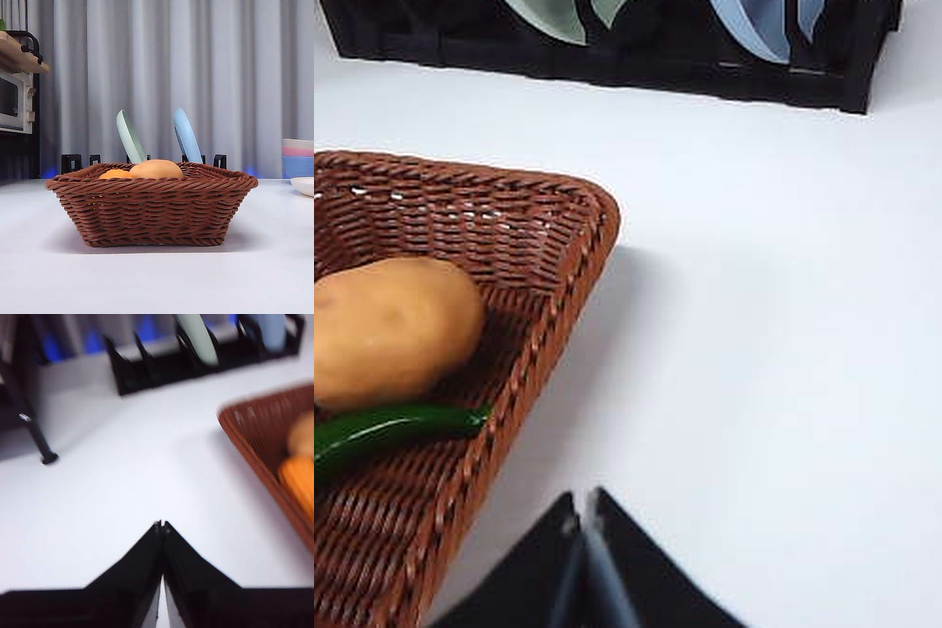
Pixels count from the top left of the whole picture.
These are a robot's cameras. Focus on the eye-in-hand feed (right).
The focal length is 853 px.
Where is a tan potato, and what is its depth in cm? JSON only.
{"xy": [379, 330], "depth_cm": 35.5}
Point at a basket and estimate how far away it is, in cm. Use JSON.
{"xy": [427, 522], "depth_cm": 29.2}
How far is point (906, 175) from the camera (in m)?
0.498
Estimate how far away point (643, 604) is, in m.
0.093
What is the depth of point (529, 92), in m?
0.614
